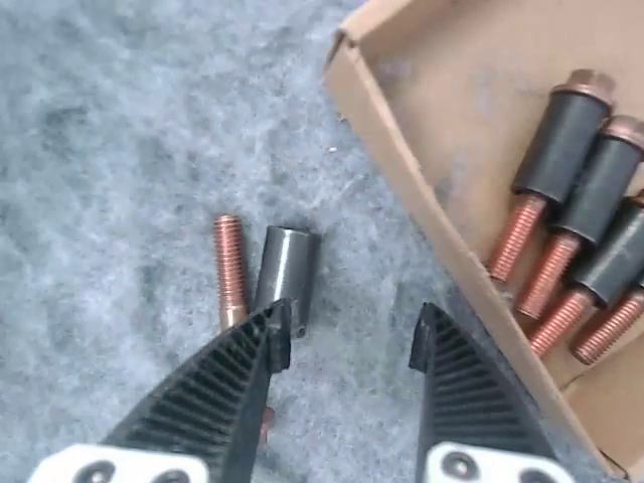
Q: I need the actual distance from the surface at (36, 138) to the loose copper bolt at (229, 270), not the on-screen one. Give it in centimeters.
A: Approximately 7.1 centimeters
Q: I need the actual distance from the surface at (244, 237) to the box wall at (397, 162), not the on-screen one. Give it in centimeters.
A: Approximately 5.6 centimeters
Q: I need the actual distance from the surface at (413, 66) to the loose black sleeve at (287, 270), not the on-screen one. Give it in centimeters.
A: Approximately 8.2 centimeters
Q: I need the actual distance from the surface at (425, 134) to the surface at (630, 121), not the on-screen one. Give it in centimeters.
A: Approximately 7.1 centimeters
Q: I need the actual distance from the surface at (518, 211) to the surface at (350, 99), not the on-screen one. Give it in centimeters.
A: Approximately 7.2 centimeters
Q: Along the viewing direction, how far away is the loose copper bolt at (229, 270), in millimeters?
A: Approximately 147 millimeters
